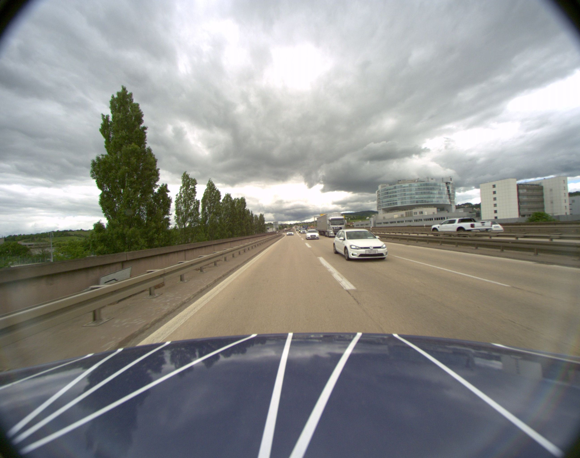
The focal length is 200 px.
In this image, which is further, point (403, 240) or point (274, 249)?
point (403, 240)

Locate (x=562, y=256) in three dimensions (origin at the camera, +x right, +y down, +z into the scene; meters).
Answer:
(10.69, 1.00, 8.01)

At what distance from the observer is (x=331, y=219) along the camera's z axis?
33453mm

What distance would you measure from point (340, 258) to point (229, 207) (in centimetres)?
4388

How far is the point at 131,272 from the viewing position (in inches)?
214

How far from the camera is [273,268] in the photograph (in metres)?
8.84

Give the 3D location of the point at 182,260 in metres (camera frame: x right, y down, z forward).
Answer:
(-4.24, 1.13, 7.91)

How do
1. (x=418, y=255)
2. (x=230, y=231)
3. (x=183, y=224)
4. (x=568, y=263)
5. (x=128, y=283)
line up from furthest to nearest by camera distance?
(x=230, y=231), (x=183, y=224), (x=418, y=255), (x=568, y=263), (x=128, y=283)

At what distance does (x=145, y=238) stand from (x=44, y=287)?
59.6 ft

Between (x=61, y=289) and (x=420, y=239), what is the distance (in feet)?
59.9

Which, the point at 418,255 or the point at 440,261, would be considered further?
the point at 418,255

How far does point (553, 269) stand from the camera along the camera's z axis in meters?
6.78

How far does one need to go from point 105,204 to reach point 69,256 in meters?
74.9

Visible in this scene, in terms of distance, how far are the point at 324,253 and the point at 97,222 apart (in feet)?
71.1

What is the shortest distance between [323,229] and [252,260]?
28276 mm

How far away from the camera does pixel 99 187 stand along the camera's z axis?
1855cm

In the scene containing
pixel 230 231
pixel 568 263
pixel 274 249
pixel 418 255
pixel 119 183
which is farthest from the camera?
pixel 230 231

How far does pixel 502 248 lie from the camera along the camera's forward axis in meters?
9.69

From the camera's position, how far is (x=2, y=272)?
196 feet

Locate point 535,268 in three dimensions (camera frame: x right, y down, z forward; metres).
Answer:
(8.34, 1.28, 6.96)

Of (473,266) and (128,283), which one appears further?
(473,266)

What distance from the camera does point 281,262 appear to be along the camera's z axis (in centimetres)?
1039

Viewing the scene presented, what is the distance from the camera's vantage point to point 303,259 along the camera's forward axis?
10.9m
